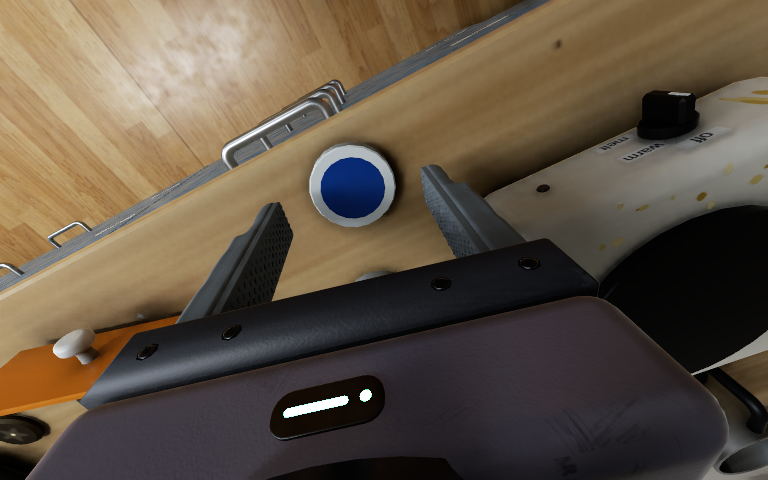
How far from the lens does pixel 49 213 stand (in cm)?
101.4

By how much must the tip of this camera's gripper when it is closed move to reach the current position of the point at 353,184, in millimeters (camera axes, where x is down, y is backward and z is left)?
(-15, -23, 3)

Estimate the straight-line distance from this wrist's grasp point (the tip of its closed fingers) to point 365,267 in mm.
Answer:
87

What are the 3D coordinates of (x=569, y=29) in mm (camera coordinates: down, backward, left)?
(-129, -185, -114)

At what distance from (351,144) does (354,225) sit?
0.058 metres

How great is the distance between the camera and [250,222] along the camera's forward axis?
0.742ft

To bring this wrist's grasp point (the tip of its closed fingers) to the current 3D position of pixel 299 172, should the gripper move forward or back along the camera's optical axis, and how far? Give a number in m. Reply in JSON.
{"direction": "forward", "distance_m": 0.028}

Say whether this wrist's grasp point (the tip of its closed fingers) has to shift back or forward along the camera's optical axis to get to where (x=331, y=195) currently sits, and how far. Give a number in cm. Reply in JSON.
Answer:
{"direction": "forward", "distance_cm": 2.6}

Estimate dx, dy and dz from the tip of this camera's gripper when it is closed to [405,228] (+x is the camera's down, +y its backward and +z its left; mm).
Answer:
(14, -58, -35)

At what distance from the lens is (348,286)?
0.251ft

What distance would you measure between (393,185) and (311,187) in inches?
2.22

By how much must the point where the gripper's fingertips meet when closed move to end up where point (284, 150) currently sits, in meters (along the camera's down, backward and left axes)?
(-0.038, -0.020, 0.049)

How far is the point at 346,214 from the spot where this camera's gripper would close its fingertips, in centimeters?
3.5

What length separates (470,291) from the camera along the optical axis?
0.216 feet

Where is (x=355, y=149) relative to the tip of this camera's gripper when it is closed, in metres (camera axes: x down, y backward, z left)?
(-0.036, -0.012, 0.001)

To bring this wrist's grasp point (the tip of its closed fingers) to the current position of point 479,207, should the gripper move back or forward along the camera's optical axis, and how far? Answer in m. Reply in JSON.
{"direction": "back", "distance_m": 0.065}

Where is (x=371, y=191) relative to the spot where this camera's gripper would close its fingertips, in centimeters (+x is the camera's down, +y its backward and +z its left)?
(-1.1, -2.7, -0.9)

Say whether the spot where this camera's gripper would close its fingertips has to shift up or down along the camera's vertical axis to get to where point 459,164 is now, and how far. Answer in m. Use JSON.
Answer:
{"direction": "up", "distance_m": 0.032}

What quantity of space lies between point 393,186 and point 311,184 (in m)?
0.056

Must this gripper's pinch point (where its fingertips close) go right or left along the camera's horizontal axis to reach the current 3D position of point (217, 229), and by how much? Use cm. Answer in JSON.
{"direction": "left", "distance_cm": 10.7}
